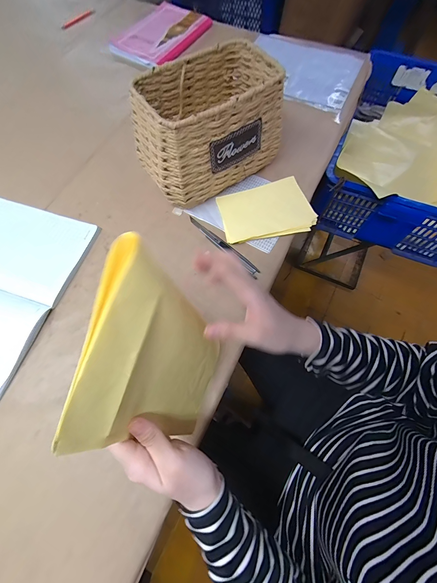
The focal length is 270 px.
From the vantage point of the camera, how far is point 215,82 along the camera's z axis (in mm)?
497

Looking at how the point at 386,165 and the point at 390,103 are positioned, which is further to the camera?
the point at 390,103

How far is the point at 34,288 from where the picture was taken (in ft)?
1.503

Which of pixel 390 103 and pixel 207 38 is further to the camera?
pixel 390 103

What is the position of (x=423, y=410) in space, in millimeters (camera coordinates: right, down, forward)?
(269, 156, 349)

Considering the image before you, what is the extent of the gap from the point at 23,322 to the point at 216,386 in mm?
332

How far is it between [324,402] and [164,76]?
63.6cm

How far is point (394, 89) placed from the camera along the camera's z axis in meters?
0.967

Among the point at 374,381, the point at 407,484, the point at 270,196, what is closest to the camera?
the point at 407,484

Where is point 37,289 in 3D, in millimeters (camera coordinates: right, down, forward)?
(-311, -3, 458)

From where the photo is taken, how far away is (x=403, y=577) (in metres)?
0.210

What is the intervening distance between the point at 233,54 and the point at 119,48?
41.9cm

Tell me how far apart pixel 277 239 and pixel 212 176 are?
0.530ft

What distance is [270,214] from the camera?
510mm

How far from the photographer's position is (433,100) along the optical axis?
895 mm

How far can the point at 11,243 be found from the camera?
490mm

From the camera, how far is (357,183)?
631 millimetres

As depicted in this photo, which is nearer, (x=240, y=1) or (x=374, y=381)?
(x=374, y=381)

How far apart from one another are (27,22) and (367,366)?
121.2 cm

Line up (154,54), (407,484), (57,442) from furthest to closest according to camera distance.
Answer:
(154,54) > (407,484) > (57,442)

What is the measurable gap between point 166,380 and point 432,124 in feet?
3.823

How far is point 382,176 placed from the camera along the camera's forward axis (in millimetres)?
831

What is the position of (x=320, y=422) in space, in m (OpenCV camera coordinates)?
(0.187, 0.241, 0.490)
